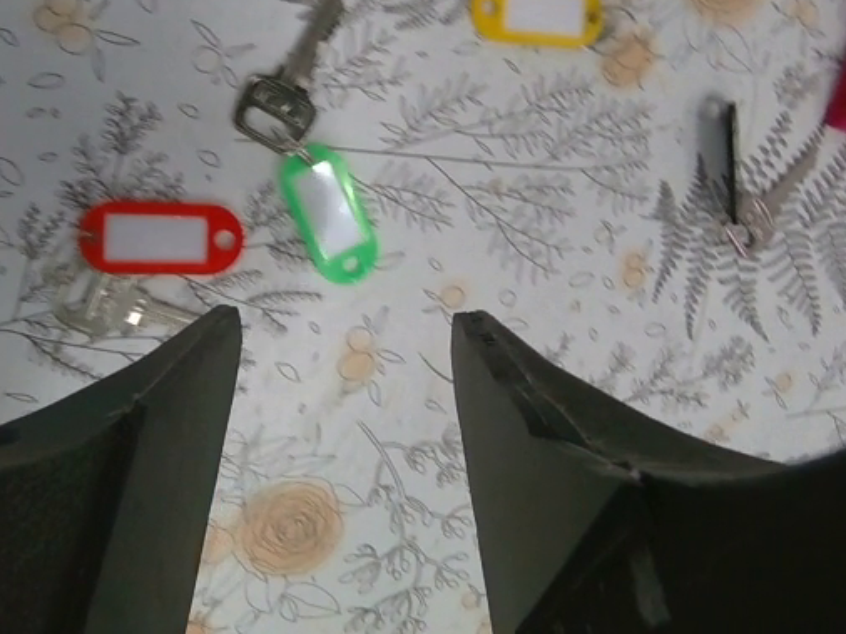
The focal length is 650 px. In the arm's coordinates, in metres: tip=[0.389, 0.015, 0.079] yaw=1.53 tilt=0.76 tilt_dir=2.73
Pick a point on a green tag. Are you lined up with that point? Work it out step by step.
Green tag: at (333, 224)
Going straight down, the gripper lands at: (279, 263)
Error right in the picture: about 0.018 m
Error up in the picture: about 0.012 m
Picture right, in the arm's axes = (cos(yaw), sin(yaw)) = (cos(1.53), sin(1.53)) = (0.041, 0.999)
Picture up, in the arm's axes = (-sin(yaw), cos(yaw)) = (-0.999, 0.041)
Move = error right * picture right + error up * picture up = 0.018 * (0.041, 0.999) + 0.012 * (-0.999, 0.041) = (-0.011, 0.018) m
New position = tip + move = (0.389, 0.015) + (-0.011, 0.018) = (0.378, 0.033) m
Length of the move = sqrt((-0.011)^2 + 0.018^2) = 0.021 m
Lined up (within 0.02 m)? 0.021 >= 0.02, so no
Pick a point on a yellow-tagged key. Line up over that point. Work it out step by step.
Yellow-tagged key: at (527, 10)
Going straight down, the gripper lands at: (279, 263)
Error right in the picture: about 0.084 m
Error up in the picture: about 0.082 m
Picture right, in the arm's axes = (cos(yaw), sin(yaw)) = (cos(1.53), sin(1.53)) = (0.041, 0.999)
Picture up, in the arm's axes = (-sin(yaw), cos(yaw)) = (-0.999, 0.041)
Move = error right * picture right + error up * picture up = 0.084 * (0.041, 0.999) + 0.082 * (-0.999, 0.041) = (-0.078, 0.087) m
New position = tip + move = (0.389, 0.015) + (-0.078, 0.087) = (0.311, 0.102) m
Length of the move = sqrt((-0.078)^2 + 0.087^2) = 0.117 m
Lined up already (within 0.02 m)? 0.117 >= 0.02, so no
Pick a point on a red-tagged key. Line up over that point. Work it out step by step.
Red-tagged key: at (126, 236)
Going straight down, the gripper lands at: (279, 263)
Error right in the picture: about -0.047 m
Error up in the picture: about 0.012 m
Picture right, in the arm's axes = (cos(yaw), sin(yaw)) = (cos(1.53), sin(1.53)) = (0.041, 0.999)
Picture up, in the arm's axes = (-sin(yaw), cos(yaw)) = (-0.999, 0.041)
Move = error right * picture right + error up * picture up = -0.047 * (0.041, 0.999) + 0.012 * (-0.999, 0.041) = (-0.014, -0.046) m
New position = tip + move = (0.389, 0.015) + (-0.014, -0.046) = (0.375, -0.031) m
Length of the move = sqrt((-0.014)^2 + (-0.046)^2) = 0.048 m
Lined up already (within 0.02 m)? 0.048 >= 0.02, so no
